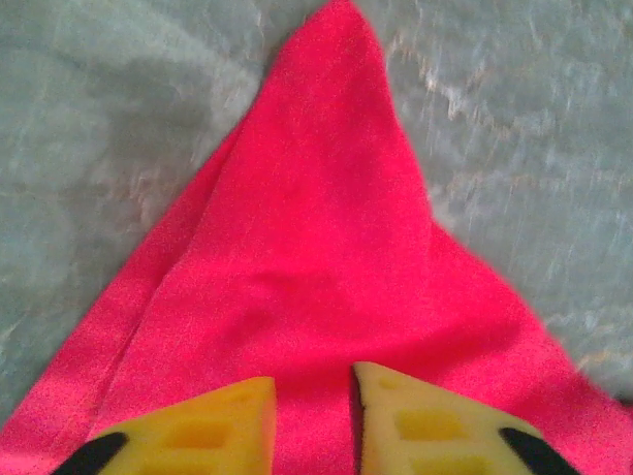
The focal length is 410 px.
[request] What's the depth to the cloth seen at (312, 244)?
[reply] 13.9 cm
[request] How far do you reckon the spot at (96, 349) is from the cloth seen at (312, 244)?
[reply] 7.6 cm
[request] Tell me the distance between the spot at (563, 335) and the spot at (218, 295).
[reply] 17.5 cm
